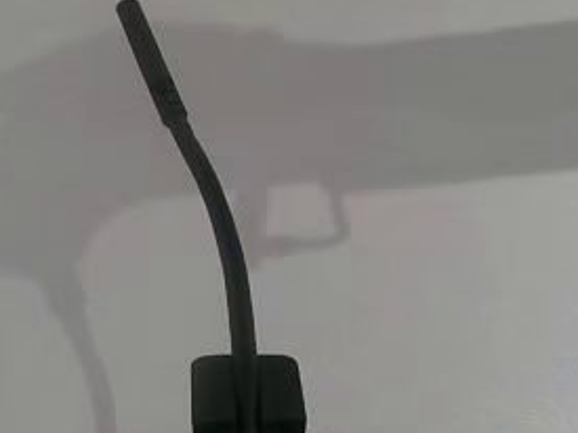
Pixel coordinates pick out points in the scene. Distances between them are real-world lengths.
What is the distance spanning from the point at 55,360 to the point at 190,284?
0.166ft

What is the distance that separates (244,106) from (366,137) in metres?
0.049

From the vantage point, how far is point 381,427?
246 mm

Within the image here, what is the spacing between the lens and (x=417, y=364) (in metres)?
0.262

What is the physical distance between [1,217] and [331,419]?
13.3 cm

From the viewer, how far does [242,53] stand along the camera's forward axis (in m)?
0.348

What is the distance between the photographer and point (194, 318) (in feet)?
0.865

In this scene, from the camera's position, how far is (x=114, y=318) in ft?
0.854

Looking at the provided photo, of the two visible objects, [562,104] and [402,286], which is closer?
[402,286]

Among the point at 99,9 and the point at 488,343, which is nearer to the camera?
the point at 488,343

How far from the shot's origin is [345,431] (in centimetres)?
24.5

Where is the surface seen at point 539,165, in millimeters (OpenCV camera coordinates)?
(94, -19, 324)

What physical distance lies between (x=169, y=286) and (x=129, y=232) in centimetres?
2.7

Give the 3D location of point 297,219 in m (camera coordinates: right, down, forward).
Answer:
(0.002, 0.002, 0.295)

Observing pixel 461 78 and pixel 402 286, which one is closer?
pixel 402 286

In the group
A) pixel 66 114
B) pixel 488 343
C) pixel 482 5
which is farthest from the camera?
pixel 482 5

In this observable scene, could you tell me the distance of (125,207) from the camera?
29.0cm

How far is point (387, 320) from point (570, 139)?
0.117 m

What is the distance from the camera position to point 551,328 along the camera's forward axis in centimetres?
27.7

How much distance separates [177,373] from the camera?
251 millimetres

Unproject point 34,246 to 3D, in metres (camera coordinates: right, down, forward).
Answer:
(-0.087, 0.010, 0.275)

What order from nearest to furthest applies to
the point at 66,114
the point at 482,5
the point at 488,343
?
the point at 488,343
the point at 66,114
the point at 482,5

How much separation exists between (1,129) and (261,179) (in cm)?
10.0
